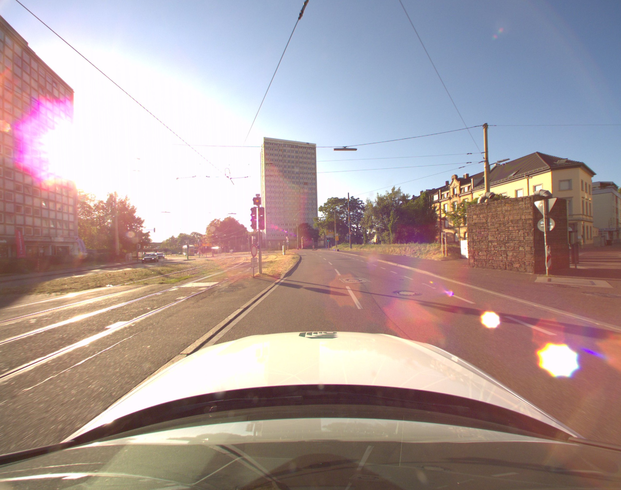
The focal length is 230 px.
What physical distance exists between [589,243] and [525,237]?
39.7 m

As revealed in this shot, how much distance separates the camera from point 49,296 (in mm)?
8646

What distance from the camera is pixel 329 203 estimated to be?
79.7 meters

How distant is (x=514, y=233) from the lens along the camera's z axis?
11.1 m

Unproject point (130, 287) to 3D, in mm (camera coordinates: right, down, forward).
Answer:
(-7436, 1768, 9374)

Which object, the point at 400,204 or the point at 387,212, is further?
the point at 400,204

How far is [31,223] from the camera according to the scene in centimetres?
3376

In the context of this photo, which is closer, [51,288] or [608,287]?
[608,287]

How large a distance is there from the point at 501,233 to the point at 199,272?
17195mm

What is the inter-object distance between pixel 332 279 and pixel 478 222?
349 inches

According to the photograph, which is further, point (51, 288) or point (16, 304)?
point (51, 288)

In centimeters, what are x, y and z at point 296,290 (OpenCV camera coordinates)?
(-65, 161, 814)

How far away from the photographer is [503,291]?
7.00 meters

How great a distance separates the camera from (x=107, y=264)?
1316 inches

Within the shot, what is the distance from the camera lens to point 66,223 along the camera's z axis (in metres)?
40.8

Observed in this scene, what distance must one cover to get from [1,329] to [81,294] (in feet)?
14.8

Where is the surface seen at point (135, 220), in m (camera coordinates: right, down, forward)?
(-49.39, -6.34, 64.12)

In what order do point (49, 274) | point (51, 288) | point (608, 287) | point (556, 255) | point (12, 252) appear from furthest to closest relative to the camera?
1. point (12, 252)
2. point (49, 274)
3. point (556, 255)
4. point (51, 288)
5. point (608, 287)

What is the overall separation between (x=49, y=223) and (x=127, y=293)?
151 ft

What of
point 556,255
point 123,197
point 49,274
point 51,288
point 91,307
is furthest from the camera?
point 123,197

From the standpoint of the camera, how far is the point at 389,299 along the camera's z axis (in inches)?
254

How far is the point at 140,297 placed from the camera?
717 cm

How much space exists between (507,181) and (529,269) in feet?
126
